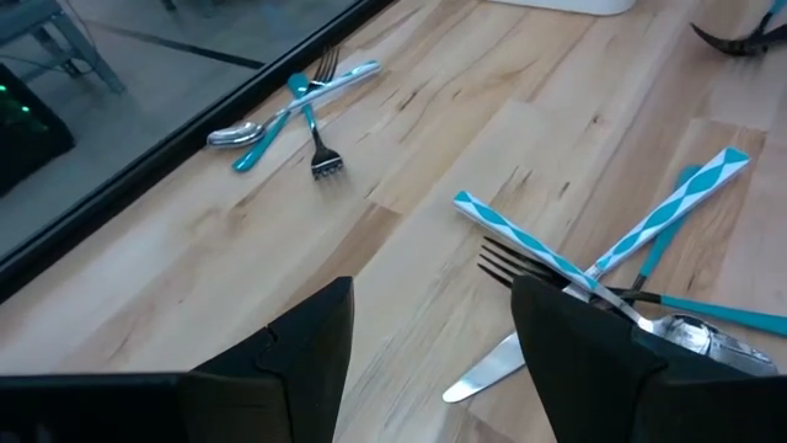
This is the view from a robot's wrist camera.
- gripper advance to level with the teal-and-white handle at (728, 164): 13.9 centimetres
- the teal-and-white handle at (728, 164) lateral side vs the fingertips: Right
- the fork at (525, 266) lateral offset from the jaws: Right 6.5 centimetres
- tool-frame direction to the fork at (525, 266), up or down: Down
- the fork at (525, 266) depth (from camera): 23.5 centimetres
